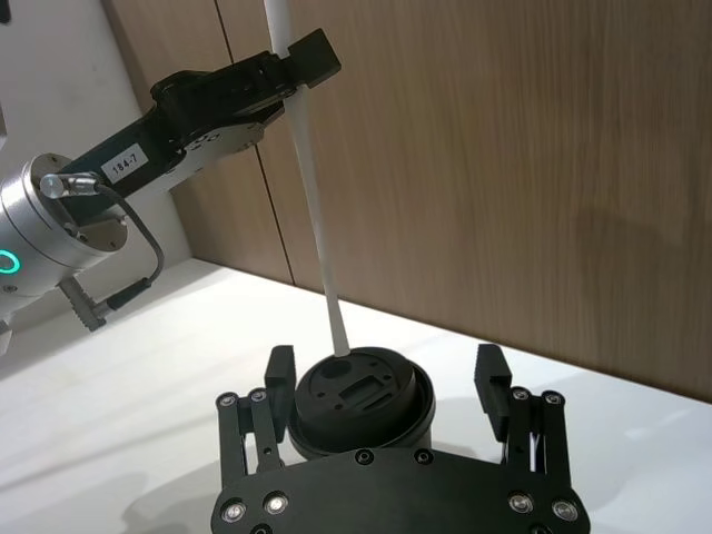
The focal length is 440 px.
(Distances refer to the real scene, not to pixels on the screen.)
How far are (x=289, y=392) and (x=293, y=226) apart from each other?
18.61 inches

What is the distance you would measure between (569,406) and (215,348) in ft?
1.311

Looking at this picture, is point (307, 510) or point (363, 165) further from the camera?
point (363, 165)

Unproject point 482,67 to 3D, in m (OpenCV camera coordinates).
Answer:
(0.095, -0.153, 0.333)

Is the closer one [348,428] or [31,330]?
[348,428]

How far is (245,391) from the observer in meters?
0.449

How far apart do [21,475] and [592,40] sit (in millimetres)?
599

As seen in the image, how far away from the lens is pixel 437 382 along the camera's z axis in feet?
1.331

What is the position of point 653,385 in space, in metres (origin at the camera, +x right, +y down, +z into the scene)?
(0.235, 0.094, 0.344)

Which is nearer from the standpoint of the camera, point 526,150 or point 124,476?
point 526,150

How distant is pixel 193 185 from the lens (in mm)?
784

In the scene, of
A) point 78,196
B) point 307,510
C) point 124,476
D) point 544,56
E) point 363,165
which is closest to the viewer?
point 307,510

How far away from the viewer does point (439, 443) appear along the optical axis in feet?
1.111

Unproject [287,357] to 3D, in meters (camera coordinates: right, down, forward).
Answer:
(-0.026, 0.033, 0.160)

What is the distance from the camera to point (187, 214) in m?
0.853

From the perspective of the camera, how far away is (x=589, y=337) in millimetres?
366

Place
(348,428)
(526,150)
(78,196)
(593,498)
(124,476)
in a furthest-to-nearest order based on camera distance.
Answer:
(124,476), (526,150), (593,498), (348,428), (78,196)

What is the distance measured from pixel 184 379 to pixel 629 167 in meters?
0.477

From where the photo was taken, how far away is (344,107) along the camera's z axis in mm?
447

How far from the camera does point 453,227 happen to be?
0.418 m

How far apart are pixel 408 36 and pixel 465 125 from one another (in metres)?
0.089

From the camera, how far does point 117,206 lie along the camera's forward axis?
0.204 metres

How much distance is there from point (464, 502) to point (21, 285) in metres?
0.218
